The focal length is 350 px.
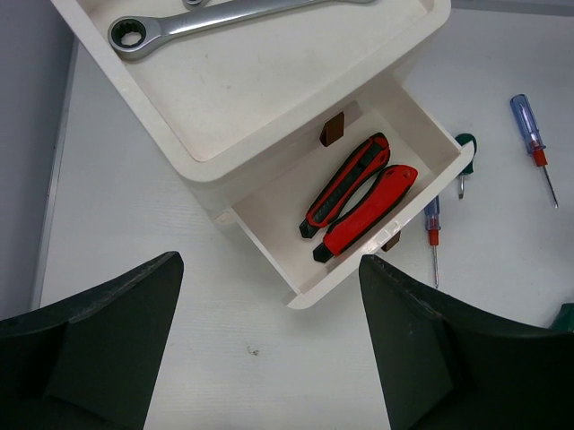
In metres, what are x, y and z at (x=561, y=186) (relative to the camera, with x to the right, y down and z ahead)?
(0.432, -0.053, 0.537)

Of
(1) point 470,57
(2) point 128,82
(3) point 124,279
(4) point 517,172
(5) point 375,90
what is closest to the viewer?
(3) point 124,279

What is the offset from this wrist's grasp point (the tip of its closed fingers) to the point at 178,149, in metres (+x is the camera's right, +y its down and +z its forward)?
(-0.070, -0.068, 0.101)

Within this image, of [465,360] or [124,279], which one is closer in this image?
[465,360]

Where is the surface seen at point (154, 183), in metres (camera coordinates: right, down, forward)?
(-0.184, -0.054, 0.501)

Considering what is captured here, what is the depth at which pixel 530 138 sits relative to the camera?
21.18 inches

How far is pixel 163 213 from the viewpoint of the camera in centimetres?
49.4

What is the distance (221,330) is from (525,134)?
0.547m

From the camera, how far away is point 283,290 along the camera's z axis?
48.2 cm

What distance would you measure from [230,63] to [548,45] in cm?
60.4

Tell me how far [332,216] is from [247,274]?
15.3 centimetres

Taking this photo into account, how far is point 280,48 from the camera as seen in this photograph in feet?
0.930

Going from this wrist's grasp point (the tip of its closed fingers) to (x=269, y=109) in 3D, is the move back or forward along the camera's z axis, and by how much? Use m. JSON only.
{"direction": "forward", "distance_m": 0.124}

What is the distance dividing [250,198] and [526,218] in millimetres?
422

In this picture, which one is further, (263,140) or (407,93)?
(407,93)

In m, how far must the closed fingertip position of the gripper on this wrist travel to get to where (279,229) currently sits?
0.262

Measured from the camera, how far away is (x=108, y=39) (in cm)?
26.5

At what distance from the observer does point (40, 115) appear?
0.507 meters

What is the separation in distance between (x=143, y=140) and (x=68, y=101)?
0.133 metres

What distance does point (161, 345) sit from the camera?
12.7 cm

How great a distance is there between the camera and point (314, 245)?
412mm

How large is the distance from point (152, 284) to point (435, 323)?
0.288 ft

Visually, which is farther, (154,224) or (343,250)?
(154,224)

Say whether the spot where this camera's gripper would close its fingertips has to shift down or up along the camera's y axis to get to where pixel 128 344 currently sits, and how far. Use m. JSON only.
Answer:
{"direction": "down", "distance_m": 0.019}

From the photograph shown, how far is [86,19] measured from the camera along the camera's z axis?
0.246 meters

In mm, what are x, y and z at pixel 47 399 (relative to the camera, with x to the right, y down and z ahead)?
(-46, 35, 67)

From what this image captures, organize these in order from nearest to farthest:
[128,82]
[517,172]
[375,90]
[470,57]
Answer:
[128,82], [375,90], [517,172], [470,57]
